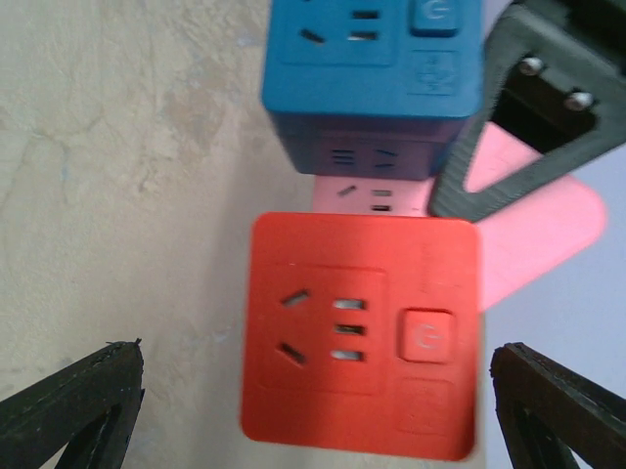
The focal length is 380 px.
> gripper to the pink block @ x=533, y=234: go left or go right?
1: left
2: right
2
> Relative to the gripper, how far over to the left or right is the blue cube adapter @ x=373, y=82, in millimeters?
15 millimeters to the right
> Give the horizontal offset in the image from the fingertips to the red cube adapter @ x=362, y=354. In millimeters, please.
12 millimeters to the right
> how far ahead of the gripper tips is the pink block @ x=533, y=234 along its axis
1: 33 millimeters
2: 62 millimeters
2
> What's the approach distance from the fingertips to the blue cube adapter @ x=373, y=82?
1: 38 millimeters
2: 76 millimeters
1
> What's the camera's distance to the red cube adapter @ x=362, y=354?
1: 187 millimeters
2: 95 millimeters
2
> in gripper frame, up/down to the blue cube adapter @ x=373, y=82?
1: 63 millimeters down
2: 63 millimeters up
2
